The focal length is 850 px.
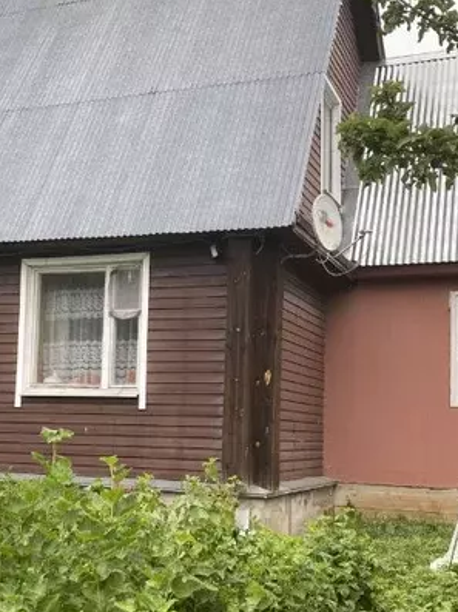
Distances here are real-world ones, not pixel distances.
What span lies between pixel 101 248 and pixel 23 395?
1.82m

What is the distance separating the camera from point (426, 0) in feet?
15.4

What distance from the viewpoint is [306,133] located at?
875cm

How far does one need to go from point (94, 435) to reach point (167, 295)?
1664mm

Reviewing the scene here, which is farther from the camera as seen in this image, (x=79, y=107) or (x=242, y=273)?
(x=79, y=107)

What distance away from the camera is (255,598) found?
3802 millimetres

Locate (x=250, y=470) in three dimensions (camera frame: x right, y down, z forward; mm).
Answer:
(203, 1590, 8141)

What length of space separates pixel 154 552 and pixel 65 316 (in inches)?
255

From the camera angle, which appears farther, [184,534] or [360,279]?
[360,279]

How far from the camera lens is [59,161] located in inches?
376

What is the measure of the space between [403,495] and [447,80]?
20.0 ft

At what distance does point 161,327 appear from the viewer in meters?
8.72

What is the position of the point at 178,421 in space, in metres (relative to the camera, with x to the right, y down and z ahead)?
(-0.52, 1.17, 8.49)

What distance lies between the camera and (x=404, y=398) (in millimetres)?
10485

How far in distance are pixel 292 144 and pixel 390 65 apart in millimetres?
5320

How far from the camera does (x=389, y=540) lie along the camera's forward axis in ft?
28.3

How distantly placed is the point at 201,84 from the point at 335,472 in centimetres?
496

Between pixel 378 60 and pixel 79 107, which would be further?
pixel 378 60

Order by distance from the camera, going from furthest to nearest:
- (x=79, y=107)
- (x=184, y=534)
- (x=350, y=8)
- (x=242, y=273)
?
1. (x=350, y=8)
2. (x=79, y=107)
3. (x=242, y=273)
4. (x=184, y=534)

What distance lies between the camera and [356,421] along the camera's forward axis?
420 inches

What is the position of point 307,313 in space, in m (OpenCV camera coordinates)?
(0.92, 0.10, 10.14)

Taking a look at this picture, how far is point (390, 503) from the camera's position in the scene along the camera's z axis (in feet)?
33.8

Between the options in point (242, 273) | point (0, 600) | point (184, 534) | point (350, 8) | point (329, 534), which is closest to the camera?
point (0, 600)
